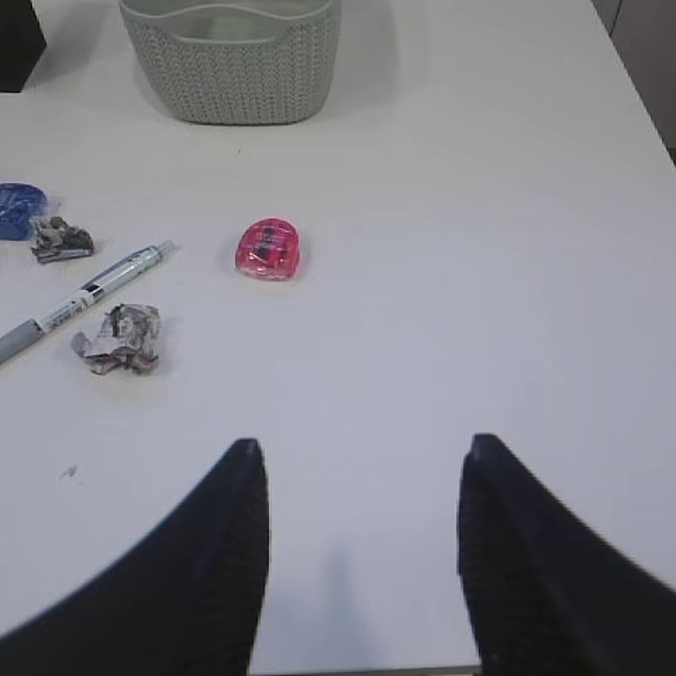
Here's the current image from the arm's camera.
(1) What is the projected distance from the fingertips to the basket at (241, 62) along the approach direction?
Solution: around 15.9 in
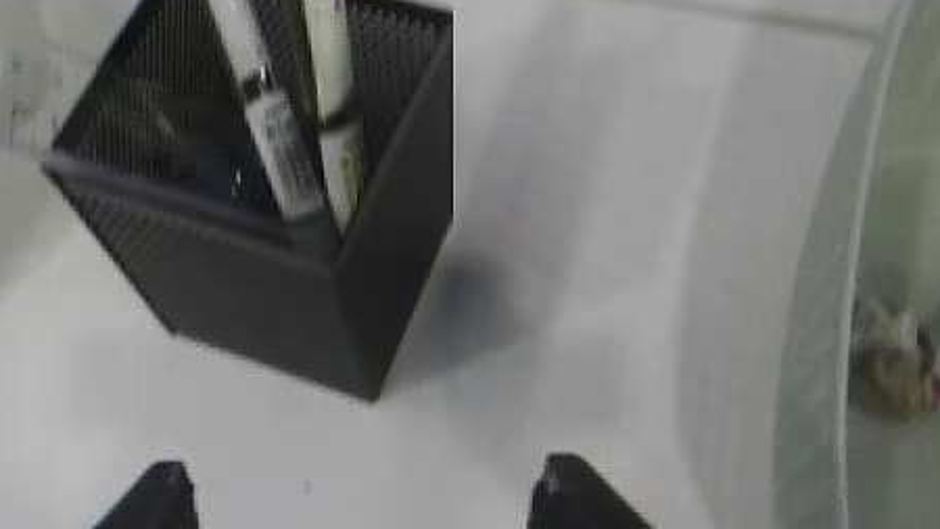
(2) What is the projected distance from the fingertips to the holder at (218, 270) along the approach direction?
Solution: around 4.8 in
